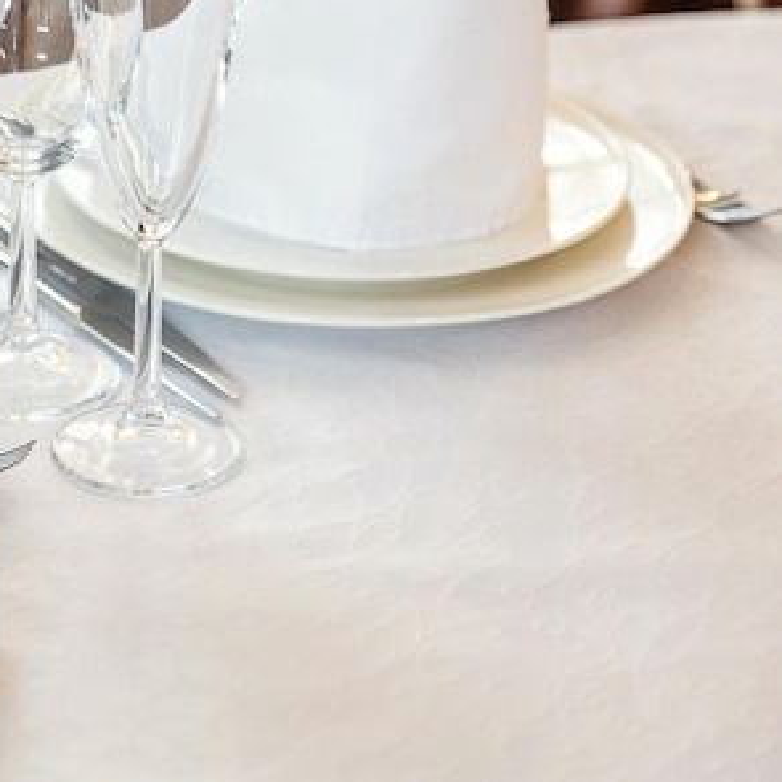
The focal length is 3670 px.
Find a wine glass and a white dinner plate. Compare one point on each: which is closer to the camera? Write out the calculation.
Wine glass: pixel (163, 123), depth ≈ 125.4 cm
White dinner plate: pixel (441, 295), depth ≈ 138.9 cm
Depths: 125.4 < 138.9
Closer to the camera: wine glass
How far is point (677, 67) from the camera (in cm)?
162.4
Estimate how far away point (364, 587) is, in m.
1.224
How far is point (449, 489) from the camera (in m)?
1.276
